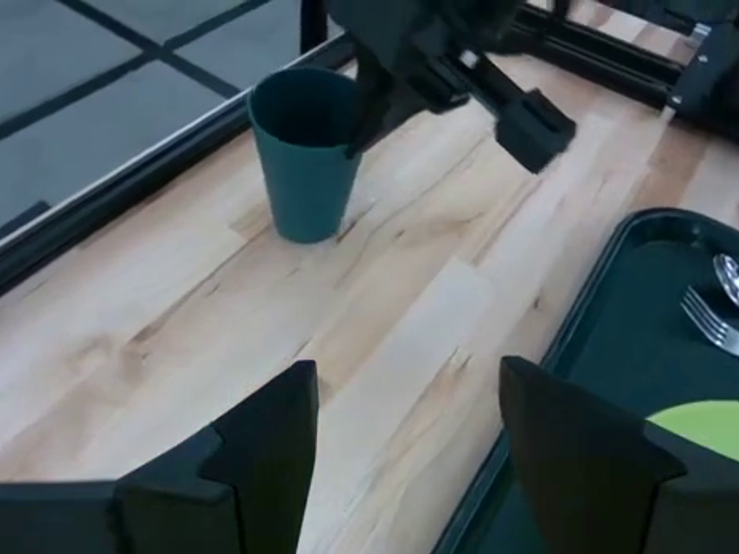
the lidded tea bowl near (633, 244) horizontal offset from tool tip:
no lidded tea bowl in view
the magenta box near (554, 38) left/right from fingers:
can't see any magenta box
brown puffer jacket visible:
false
